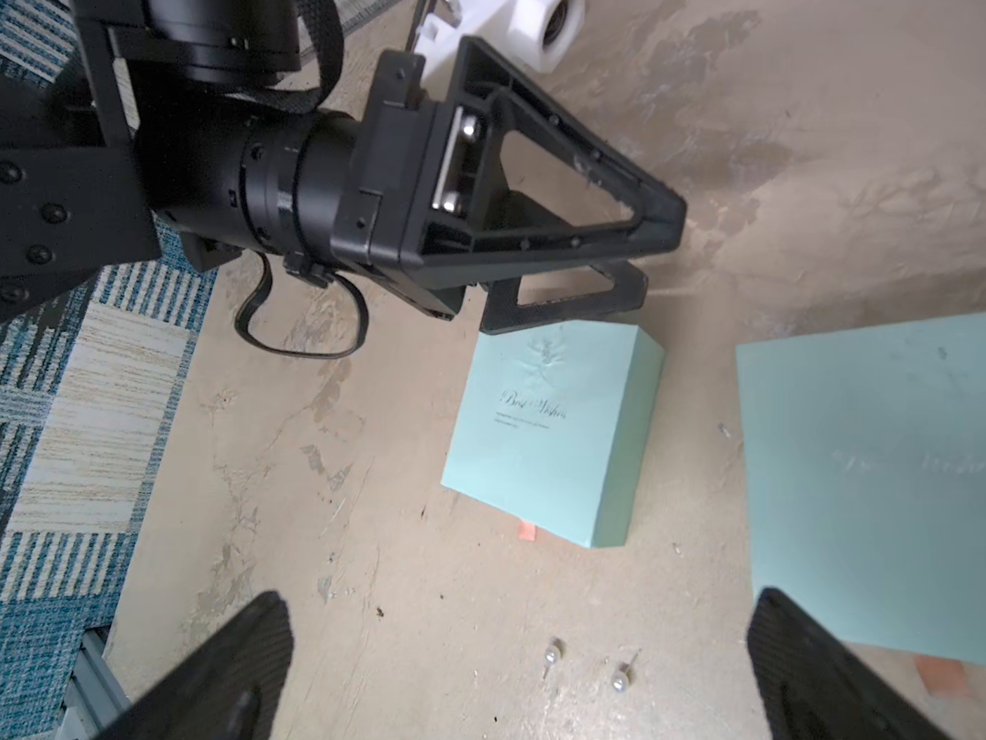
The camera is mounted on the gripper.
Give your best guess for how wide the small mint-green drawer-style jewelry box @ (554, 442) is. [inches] 4.0 in
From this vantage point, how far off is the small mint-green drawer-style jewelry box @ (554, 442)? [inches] 9.0 in
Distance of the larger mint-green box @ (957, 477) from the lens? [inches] 5.5 in
